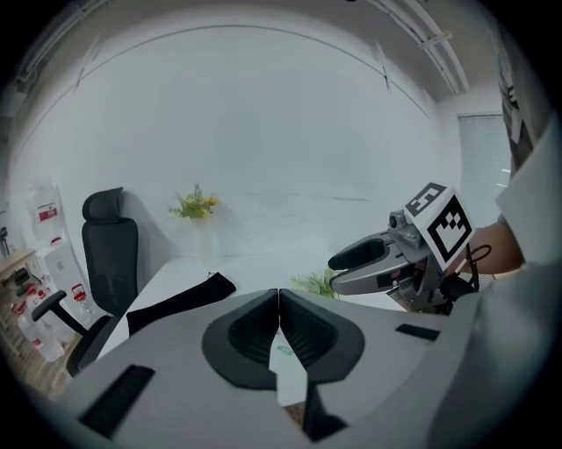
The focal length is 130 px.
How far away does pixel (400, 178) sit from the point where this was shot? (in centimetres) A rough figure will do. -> 79 centimetres
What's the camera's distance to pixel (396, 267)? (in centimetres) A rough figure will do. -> 11 centimetres
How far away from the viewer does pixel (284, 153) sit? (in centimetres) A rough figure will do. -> 57 centimetres
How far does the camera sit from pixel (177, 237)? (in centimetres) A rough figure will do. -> 56 centimetres
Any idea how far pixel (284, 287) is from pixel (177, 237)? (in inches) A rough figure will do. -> 22 inches
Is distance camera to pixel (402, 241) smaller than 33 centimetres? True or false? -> True
